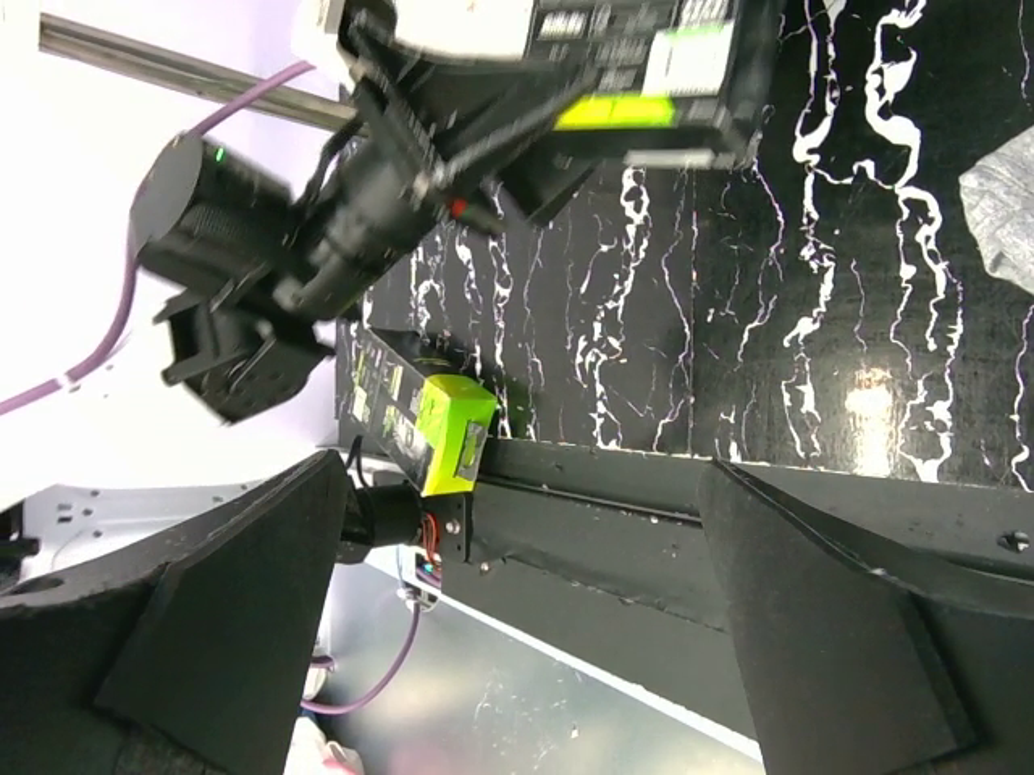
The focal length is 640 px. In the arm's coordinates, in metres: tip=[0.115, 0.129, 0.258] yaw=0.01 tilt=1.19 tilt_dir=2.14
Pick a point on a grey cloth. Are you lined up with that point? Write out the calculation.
Grey cloth: at (996, 189)
Where the gripper would land if it went straight down: (937, 445)
Error right in the image ≈ 0.032 m
Error up in the image ≈ 0.110 m
Image right, in the arm's axes = (cos(yaw), sin(yaw)) = (cos(0.01), sin(0.01)) = (1.000, 0.010)
Image up, in the arm's axes = (-sin(yaw), cos(yaw)) = (-0.010, 1.000)
Move = error right × image right + error up × image up = 0.032 × (1.000, 0.010) + 0.110 × (-0.010, 1.000) = (0.031, 0.110) m
Target = tip + move = (0.115, 0.129) + (0.031, 0.110) = (0.146, 0.239) m
Distance to move = √(0.031² + 0.110²) = 0.114 m
Lined up (within 0.02 m)? 0.114 ≥ 0.02, so no
